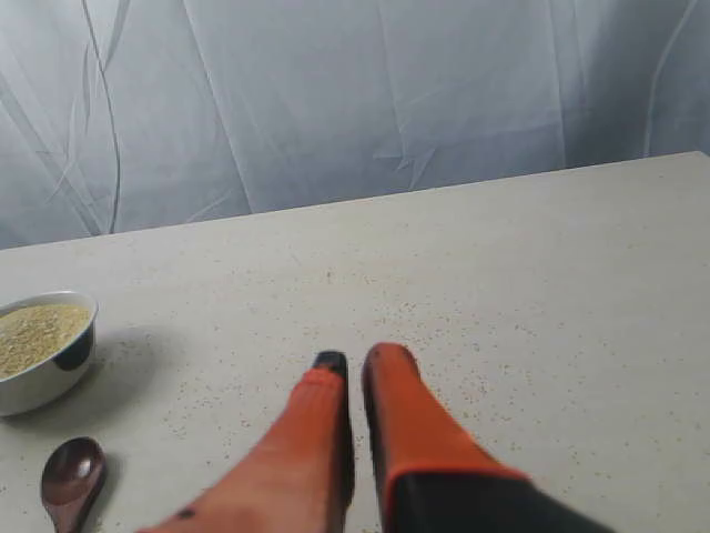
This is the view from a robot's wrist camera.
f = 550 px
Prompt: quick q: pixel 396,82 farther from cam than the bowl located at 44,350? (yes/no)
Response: Yes.

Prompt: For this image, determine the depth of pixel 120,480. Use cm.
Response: About 36.9 cm.

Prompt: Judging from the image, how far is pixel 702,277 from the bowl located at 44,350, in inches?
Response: My estimate is 21.6 in.

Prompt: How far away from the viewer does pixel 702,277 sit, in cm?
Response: It's roughly 45.7 cm from the lens.

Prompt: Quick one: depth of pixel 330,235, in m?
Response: 0.649 m, roughly.

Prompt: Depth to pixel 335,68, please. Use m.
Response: Somewhere near 0.741 m.

